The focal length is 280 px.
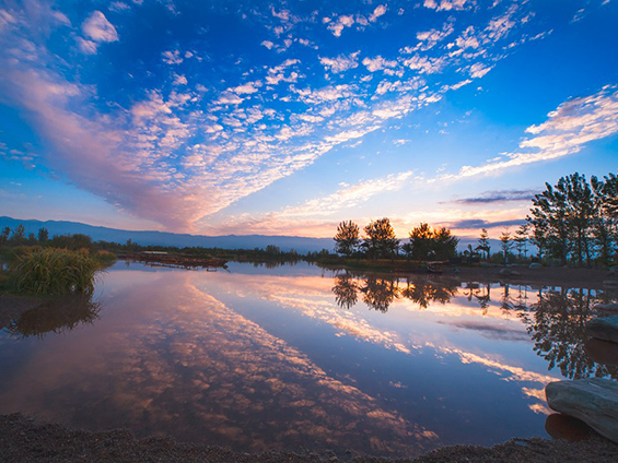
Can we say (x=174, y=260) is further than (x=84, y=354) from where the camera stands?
Yes

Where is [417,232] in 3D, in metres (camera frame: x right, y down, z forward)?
(17.34, 0.19, 46.00)

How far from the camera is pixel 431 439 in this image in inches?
122

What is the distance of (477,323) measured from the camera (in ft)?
28.5

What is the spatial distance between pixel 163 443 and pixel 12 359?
392cm

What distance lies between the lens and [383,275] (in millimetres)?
26579

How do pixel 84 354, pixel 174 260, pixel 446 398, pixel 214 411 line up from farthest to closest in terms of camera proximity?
pixel 174 260, pixel 84 354, pixel 446 398, pixel 214 411

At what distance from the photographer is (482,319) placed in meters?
9.39

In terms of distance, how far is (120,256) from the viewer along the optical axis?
34.6 metres

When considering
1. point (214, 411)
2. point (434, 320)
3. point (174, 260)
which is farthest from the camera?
point (174, 260)

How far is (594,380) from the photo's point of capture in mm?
3912

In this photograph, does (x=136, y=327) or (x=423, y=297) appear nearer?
(x=136, y=327)

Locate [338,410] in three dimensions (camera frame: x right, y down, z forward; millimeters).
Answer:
(364, 2264, 3555)

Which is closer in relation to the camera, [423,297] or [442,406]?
[442,406]

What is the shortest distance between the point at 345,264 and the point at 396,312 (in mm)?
32482

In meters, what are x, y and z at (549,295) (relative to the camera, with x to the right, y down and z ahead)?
(13.21, 3.56, 16.00)

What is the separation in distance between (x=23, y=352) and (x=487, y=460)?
706 cm

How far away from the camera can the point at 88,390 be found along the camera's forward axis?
3579 mm

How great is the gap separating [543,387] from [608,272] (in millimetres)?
27249

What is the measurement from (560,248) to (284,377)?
4843cm

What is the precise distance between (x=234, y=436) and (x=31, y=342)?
5279mm

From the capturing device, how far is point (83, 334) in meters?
5.85

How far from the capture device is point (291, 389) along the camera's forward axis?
4.03 metres
